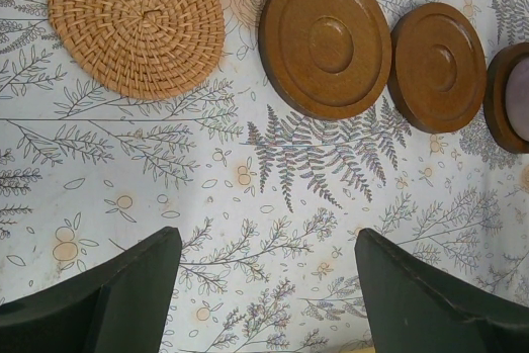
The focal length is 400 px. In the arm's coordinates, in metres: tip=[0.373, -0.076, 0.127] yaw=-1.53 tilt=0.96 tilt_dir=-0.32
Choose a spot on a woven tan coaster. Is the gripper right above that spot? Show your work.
Woven tan coaster: pixel (138, 14)
Going straight down, the gripper lands at: (188, 214)
Offset right in the image ≈ -0.032 m
Offset up in the image ≈ 0.119 m
Image right, in the arm's axes = (cos(yaw), sin(yaw)) = (cos(-1.53), sin(-1.53)) = (0.041, -0.999)
Image up, in the arm's axes = (-sin(yaw), cos(yaw)) = (0.999, 0.041)
Move = offset right × image right + offset up × image up = -0.032 × (0.041, -0.999) + 0.119 × (0.999, 0.041) = (0.118, 0.037) m
Target = tip + move = (0.373, -0.076) + (0.118, 0.037) = (0.491, -0.039) m
Distance to move = √(0.118² + 0.037²) = 0.124 m
Lined up (within 0.02 m)? 0.124 ≥ 0.02, so no
